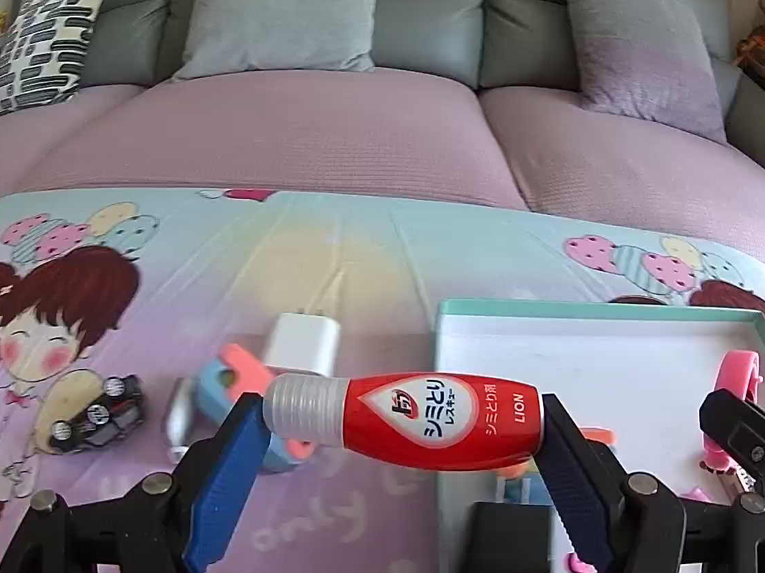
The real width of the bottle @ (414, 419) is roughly 2.4 cm.
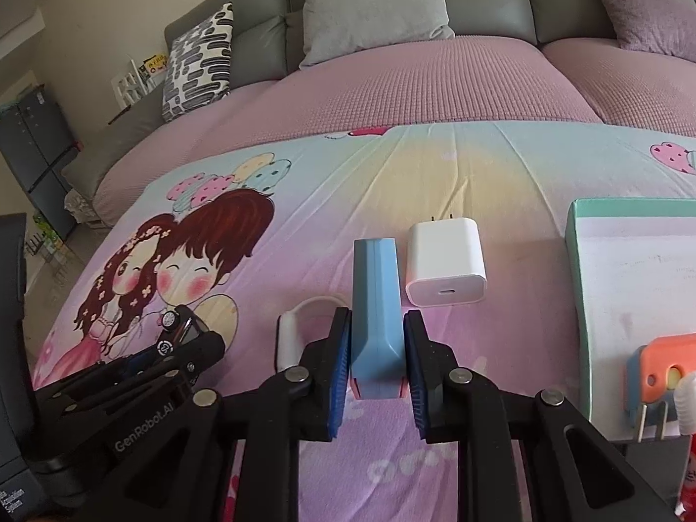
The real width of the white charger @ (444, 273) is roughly 4.0 cm.
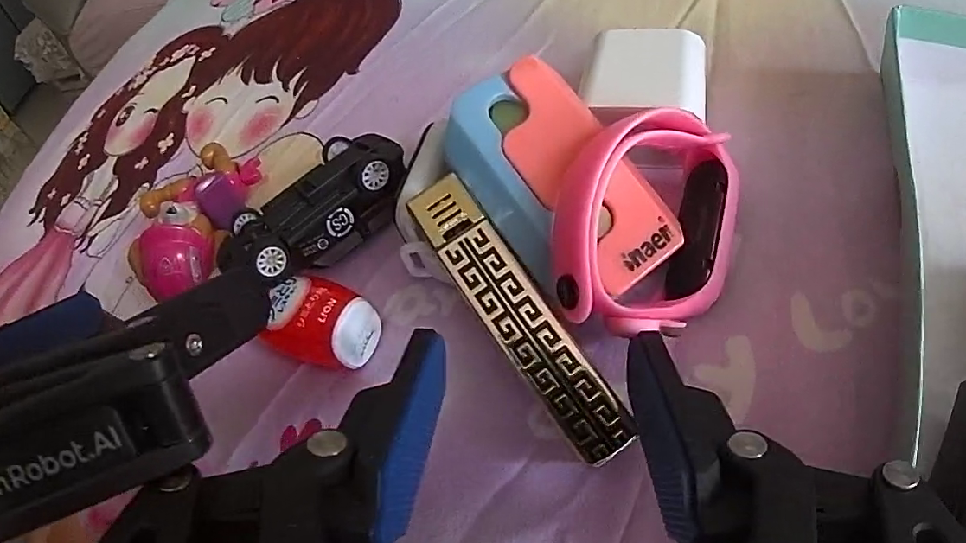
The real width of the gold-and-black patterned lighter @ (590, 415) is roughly 1.4 cm.
